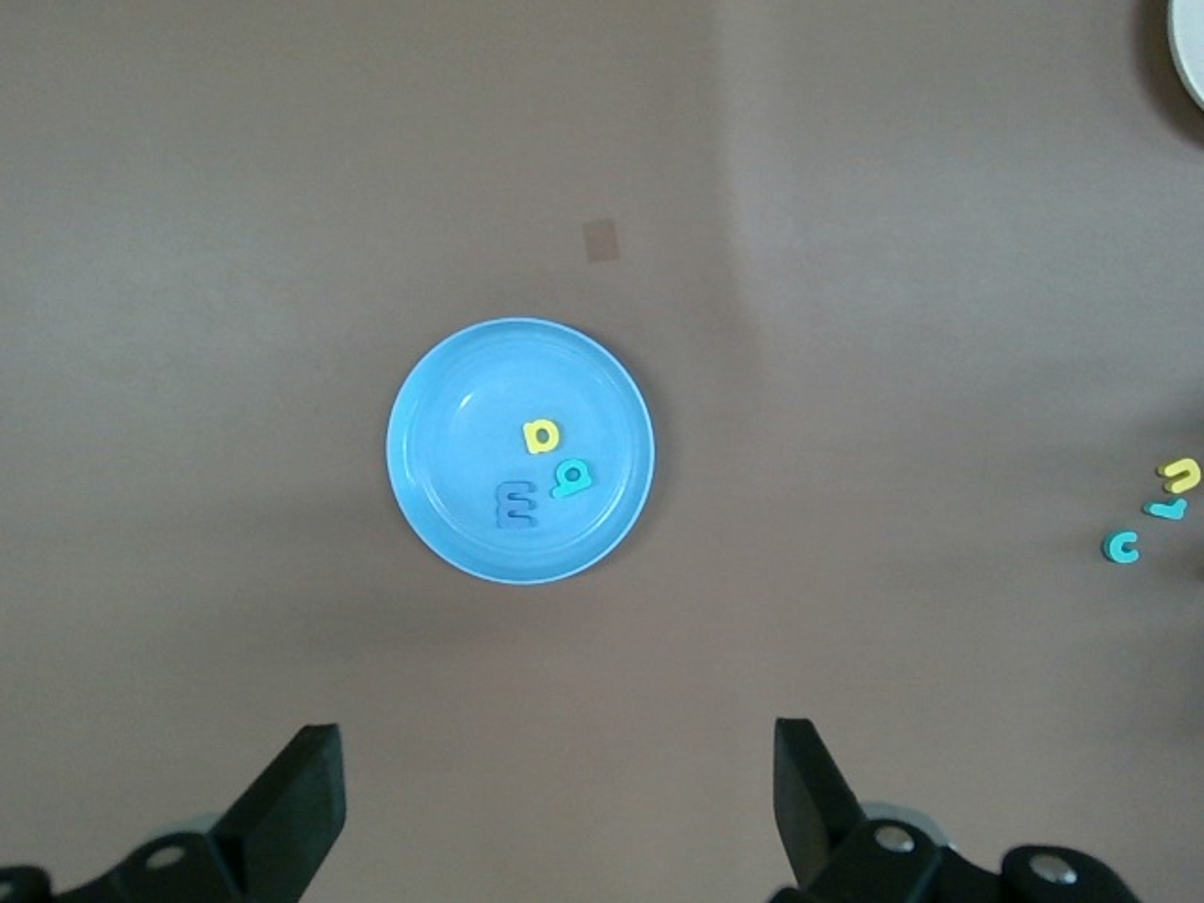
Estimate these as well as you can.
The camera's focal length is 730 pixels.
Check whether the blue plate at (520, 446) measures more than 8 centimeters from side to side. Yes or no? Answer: yes
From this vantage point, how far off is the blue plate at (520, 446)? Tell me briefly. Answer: The estimated depth of the blue plate at (520, 446) from the camera is 557 millimeters.
